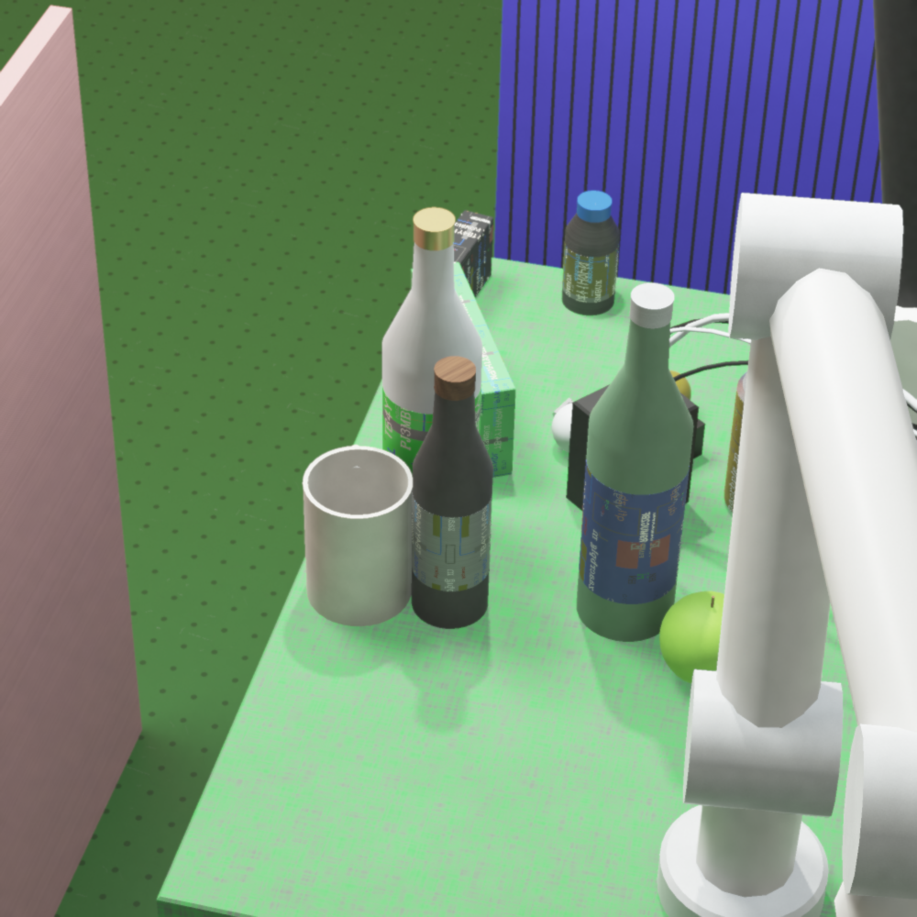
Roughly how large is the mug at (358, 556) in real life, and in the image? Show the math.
Actual size ~ 13.8 cm
Opposite edges: (358, 446), (358, 625)
Apparent size = 625 - 446 = 179 px
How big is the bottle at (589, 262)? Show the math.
Actual size ~ 11.5 cm
Opposite edges: (586, 315), (595, 190)
Apparent size = sqrt((595 - 586)**2 + (315 - 190)**2) = 125 px
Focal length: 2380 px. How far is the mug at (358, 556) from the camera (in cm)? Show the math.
Distance = focal length * actual size / apparent size = 2380 * 13.8 / 179 = 183.5 cm
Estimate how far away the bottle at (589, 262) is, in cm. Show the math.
Distance = focal length * actual size / apparent size = 2380 * 11.5 / 125 = 219.0 cm
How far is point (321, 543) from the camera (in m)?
1.791
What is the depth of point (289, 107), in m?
3.800
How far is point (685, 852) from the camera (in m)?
1.623
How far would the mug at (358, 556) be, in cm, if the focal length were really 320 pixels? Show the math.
Distance = focal length * actual size / apparent size = 320 * 13.8 / 179 = 24.7 cm
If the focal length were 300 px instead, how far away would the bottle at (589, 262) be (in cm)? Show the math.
Distance = focal length * actual size / apparent size = 300 * 11.5 / 125 = 27.6 cm
